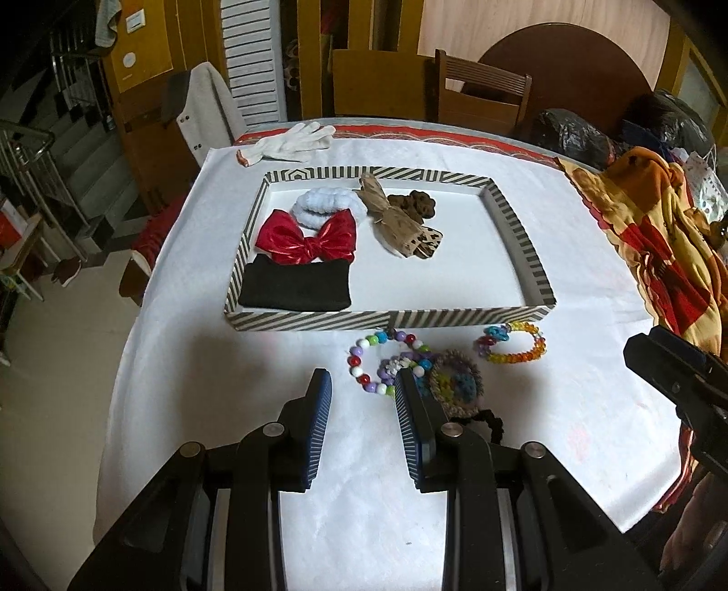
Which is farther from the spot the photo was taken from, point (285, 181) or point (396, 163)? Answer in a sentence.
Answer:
I think point (396, 163).
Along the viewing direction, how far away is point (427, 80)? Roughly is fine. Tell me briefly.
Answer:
Close to 721 mm.
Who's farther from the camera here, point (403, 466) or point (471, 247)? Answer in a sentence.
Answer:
Point (471, 247) is further.
